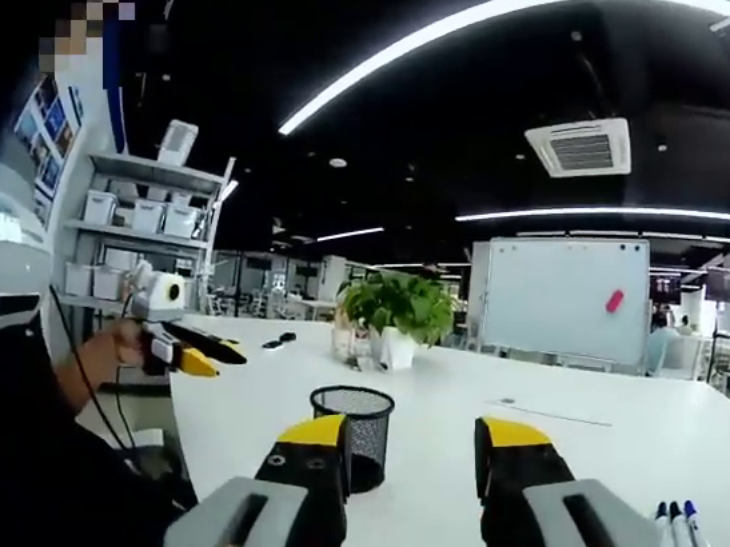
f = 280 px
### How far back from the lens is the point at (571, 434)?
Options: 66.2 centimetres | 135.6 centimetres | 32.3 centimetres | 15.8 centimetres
32.3 centimetres

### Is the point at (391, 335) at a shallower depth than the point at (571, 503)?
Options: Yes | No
No

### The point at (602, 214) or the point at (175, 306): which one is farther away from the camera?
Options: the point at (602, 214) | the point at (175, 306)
the point at (602, 214)

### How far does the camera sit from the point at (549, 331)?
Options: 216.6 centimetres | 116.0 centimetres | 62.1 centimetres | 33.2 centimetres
116.0 centimetres

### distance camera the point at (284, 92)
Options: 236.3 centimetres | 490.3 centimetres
236.3 centimetres

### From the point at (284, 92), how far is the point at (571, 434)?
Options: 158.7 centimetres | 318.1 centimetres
318.1 centimetres

